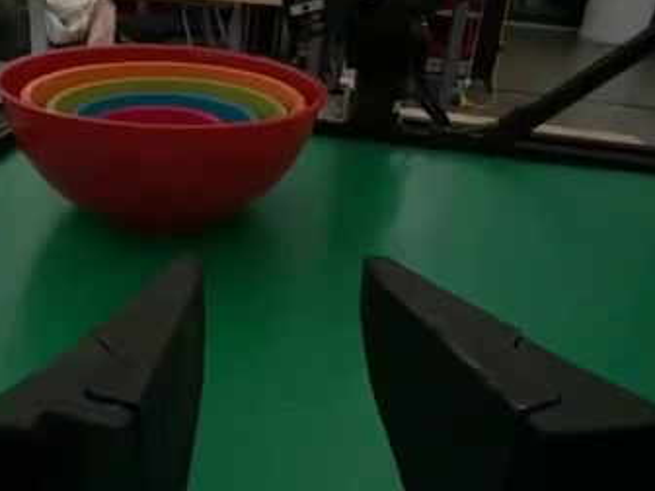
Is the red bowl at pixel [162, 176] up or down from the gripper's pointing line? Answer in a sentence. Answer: For pointing at the red bowl at pixel [162, 176], the required vertical shift in the end effector's frame is down.
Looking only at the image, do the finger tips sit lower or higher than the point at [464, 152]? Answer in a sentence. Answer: In the image, the finger tips appear lower than the point at [464, 152].
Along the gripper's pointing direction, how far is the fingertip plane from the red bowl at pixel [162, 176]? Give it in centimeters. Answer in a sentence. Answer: Along the gripper's pointing direction, the red bowl at pixel [162, 176] lies ahead of the fingertips by 29.8 cm.
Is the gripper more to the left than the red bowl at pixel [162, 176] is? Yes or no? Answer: No
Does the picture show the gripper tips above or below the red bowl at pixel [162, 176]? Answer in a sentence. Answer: In the picture, the gripper tips are below the red bowl at pixel [162, 176].
